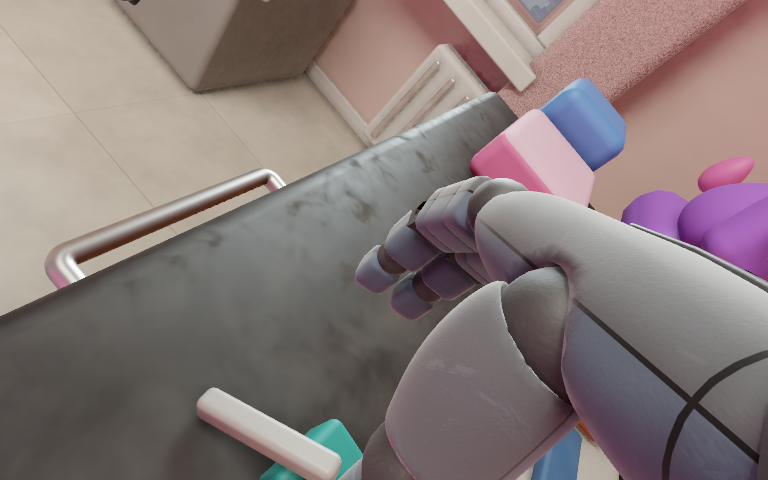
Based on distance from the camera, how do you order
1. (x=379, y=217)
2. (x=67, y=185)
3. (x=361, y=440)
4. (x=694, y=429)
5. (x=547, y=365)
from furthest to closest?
(x=67, y=185)
(x=379, y=217)
(x=361, y=440)
(x=547, y=365)
(x=694, y=429)

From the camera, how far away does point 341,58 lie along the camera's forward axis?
1.985m

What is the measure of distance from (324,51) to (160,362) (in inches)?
79.37

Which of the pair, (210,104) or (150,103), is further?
(210,104)

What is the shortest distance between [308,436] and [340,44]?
1988 millimetres

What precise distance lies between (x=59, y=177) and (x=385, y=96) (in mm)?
1284

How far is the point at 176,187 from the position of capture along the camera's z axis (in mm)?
1310

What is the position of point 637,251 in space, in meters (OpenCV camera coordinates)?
(0.037, 0.002, 0.064)

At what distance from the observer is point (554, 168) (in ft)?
1.897

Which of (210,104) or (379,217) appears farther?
(210,104)

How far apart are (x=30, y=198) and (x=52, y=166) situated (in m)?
0.114

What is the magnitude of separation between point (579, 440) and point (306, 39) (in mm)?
1803

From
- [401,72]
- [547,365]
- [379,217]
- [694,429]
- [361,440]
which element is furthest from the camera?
[401,72]

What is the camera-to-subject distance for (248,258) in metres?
0.298

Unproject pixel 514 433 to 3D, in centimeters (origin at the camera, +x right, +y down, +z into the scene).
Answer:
(2.0, 3.0, 6.8)

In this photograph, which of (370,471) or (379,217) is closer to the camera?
(370,471)

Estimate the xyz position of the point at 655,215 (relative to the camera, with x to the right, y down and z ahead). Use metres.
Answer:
(0.473, -0.043, 0.761)

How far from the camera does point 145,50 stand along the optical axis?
1.523m

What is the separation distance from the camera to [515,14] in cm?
155.5

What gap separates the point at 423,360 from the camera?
0.078 meters

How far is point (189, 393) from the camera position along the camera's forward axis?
0.230 metres

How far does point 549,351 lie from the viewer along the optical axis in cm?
6.6

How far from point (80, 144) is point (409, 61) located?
4.082 ft
